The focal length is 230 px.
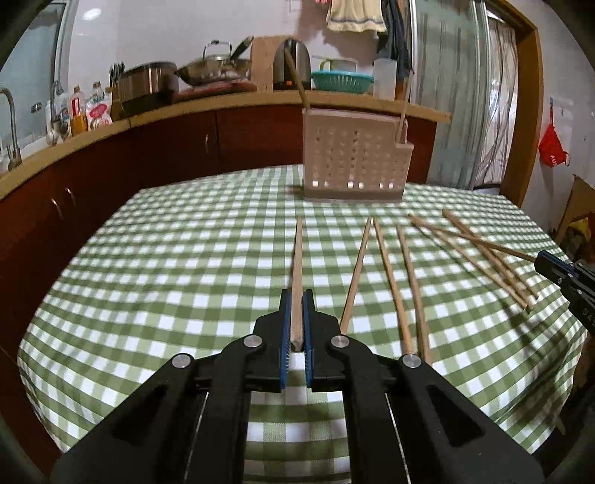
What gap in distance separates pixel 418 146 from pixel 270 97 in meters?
0.50

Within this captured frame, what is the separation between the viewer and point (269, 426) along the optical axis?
0.11 m

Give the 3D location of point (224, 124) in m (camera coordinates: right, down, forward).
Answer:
(-0.225, -0.360, 0.628)

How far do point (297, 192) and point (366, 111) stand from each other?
420 mm

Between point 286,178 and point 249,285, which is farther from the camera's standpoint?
point 286,178

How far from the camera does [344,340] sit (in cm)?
7.5

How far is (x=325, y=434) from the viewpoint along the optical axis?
0.10 m

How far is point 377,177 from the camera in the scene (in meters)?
0.34

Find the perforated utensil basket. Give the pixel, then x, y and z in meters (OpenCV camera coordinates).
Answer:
(353, 164), at (0.087, -0.116, 0.329)

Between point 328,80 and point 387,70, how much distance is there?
285 mm

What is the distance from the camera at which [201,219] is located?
1.065 ft

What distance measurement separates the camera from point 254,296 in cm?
20.6

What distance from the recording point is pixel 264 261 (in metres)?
0.25

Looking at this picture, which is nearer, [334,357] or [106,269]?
[334,357]

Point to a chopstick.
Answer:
(296,260)

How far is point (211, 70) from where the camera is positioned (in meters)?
0.65

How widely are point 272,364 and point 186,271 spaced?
20.1 cm

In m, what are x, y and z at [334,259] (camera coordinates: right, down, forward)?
(0.042, 0.021, 0.253)

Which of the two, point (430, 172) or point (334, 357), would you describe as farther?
point (430, 172)
